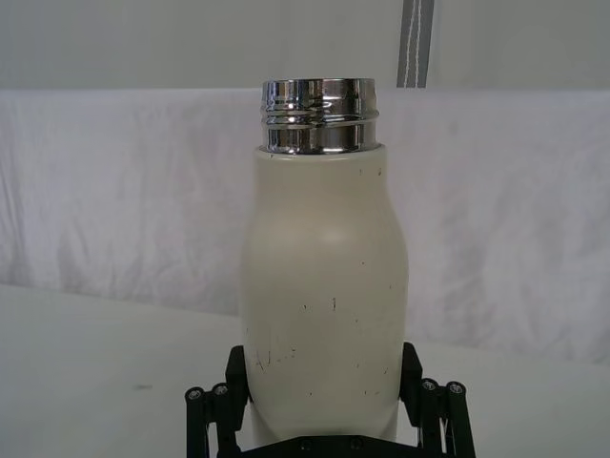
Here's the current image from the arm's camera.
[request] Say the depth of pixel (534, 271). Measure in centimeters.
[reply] 48.7
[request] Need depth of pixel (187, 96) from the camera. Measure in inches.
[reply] 20.8
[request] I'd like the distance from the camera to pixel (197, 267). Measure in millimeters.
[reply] 591
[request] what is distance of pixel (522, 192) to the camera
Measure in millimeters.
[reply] 466
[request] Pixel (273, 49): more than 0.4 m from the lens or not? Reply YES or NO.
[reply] YES.
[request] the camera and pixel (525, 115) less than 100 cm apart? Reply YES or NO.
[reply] YES.
